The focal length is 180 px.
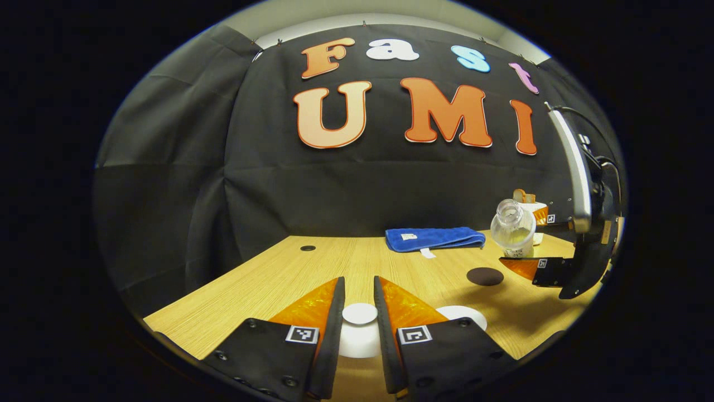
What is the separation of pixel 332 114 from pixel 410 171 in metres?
0.37

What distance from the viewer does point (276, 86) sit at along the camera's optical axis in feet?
1.80

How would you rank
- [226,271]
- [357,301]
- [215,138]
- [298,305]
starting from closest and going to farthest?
[298,305] < [357,301] < [215,138] < [226,271]

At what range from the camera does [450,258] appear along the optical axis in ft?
1.45

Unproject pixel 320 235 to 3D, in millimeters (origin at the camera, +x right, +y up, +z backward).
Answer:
(-150, -140, -702)

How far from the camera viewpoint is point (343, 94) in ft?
1.81

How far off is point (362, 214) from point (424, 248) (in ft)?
0.87

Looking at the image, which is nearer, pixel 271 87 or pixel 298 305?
pixel 298 305

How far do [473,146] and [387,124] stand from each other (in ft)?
1.08

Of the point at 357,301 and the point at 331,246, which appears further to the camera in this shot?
the point at 331,246

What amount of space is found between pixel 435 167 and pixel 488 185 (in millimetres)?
235

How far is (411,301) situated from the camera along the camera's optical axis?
9.8cm

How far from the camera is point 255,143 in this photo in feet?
1.92

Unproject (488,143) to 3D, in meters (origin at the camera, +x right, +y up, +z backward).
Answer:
(0.486, 0.261, -0.490)

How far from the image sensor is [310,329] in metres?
0.07

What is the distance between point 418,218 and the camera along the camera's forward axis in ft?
2.09

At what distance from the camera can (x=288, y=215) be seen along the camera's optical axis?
67.9cm

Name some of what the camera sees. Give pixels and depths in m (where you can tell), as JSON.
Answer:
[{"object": "dark round coaster", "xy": [485, 276], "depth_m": 0.306}, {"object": "bottle", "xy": [513, 228]}, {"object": "folded blue towel", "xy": [434, 238], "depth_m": 0.552}, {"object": "wooden table", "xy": [290, 282], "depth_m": 0.351}, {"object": "white teacup lid", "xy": [360, 312], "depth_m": 0.093}]
